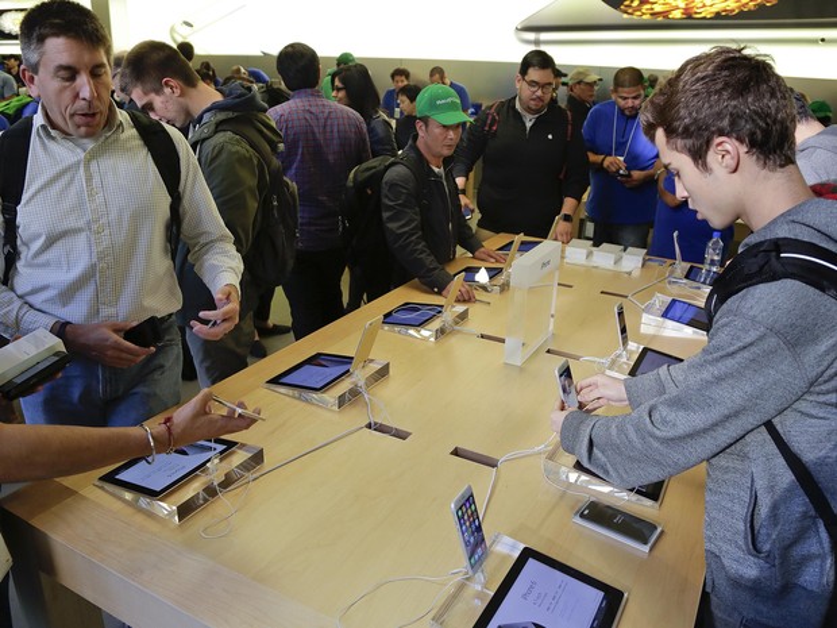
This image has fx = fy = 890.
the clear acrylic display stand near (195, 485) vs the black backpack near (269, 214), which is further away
black backpack
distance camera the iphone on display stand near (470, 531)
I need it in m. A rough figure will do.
1.53
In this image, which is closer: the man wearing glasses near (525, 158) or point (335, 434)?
point (335, 434)
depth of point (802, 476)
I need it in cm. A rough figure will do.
143
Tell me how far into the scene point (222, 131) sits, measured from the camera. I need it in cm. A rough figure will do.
228
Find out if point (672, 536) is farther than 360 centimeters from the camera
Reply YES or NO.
NO
